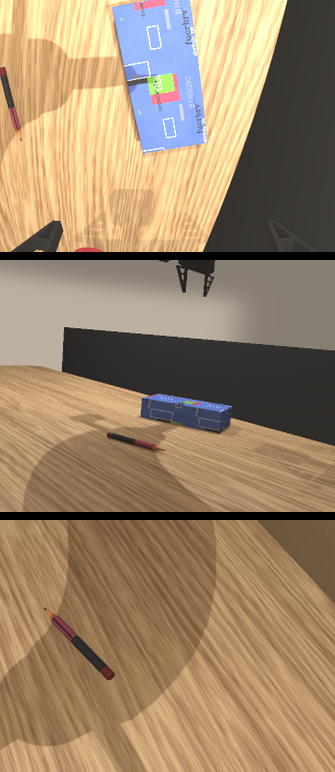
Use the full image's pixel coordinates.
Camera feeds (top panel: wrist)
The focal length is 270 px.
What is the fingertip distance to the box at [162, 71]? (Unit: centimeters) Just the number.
25.4
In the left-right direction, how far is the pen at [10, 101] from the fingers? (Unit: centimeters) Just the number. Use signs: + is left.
+24.0
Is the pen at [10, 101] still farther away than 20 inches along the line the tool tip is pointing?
Nope.
